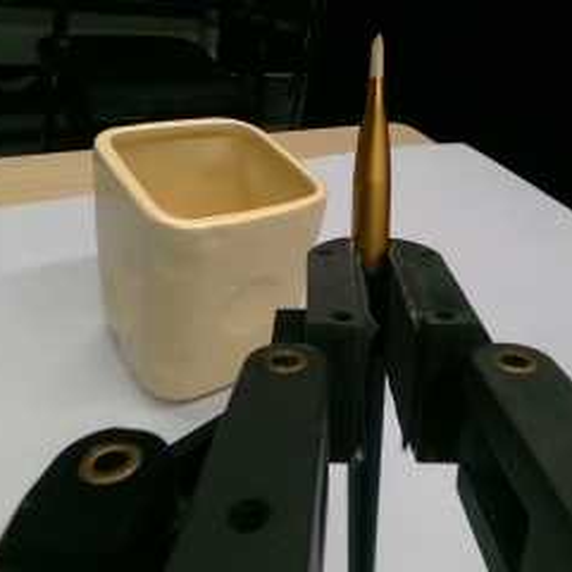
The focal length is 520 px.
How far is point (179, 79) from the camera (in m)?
1.137
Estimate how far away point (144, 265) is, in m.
0.202
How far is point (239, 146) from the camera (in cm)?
26.6
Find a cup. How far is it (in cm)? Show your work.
Position in the image: (208, 199)
Endpoints: (206, 119), (218, 390)
Apparent size = √((218 - 206)² + (390 - 119)²) = 271 px
Actual size ≈ 13.5 cm
Distance from the camera = focal length × actual size / apparent size = 520 × 13.5 / 271 = 25.9 cm
